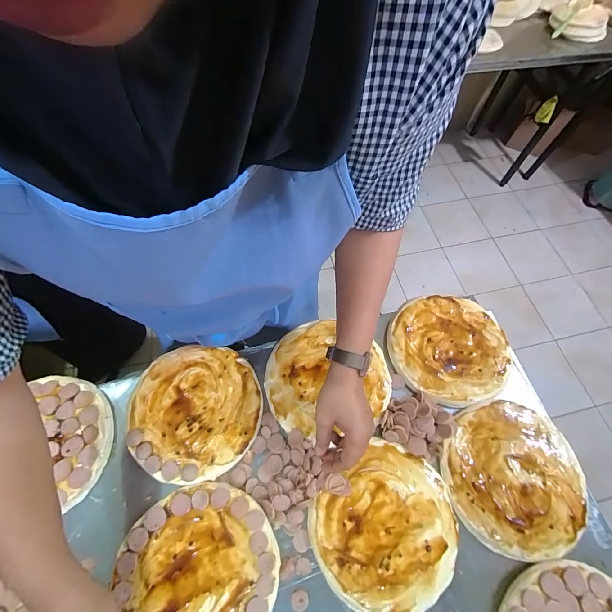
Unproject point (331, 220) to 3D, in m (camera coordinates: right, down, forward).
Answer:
(0.021, -0.072, 0.249)

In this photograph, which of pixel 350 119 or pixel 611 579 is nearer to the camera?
pixel 350 119

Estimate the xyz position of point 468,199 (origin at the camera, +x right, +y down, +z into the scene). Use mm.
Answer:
(1053, -691, 1923)

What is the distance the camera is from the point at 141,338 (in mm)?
1365

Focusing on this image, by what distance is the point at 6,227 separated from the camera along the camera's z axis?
17.8cm

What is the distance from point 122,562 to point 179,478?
10.8 centimetres

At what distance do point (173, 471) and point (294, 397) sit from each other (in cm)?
19.9

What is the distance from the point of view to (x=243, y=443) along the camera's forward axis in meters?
0.448

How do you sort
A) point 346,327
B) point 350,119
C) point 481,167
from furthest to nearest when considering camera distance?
point 481,167
point 346,327
point 350,119

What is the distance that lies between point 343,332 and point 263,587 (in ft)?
1.115

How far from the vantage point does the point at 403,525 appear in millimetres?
410

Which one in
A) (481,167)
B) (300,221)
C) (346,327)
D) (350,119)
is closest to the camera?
(350,119)

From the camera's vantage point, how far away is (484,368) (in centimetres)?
49.4

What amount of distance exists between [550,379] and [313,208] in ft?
6.042

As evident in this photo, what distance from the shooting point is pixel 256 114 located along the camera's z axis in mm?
143

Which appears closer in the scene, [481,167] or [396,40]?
[396,40]

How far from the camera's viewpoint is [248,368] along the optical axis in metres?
0.488

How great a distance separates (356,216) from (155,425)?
41.8cm

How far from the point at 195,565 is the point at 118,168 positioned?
0.468 meters

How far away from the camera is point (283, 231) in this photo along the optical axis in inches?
8.98

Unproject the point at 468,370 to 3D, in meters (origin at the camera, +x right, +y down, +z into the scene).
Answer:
(0.272, 0.108, 0.497)

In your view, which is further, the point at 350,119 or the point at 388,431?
the point at 388,431

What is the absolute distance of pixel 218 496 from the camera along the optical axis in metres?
0.413
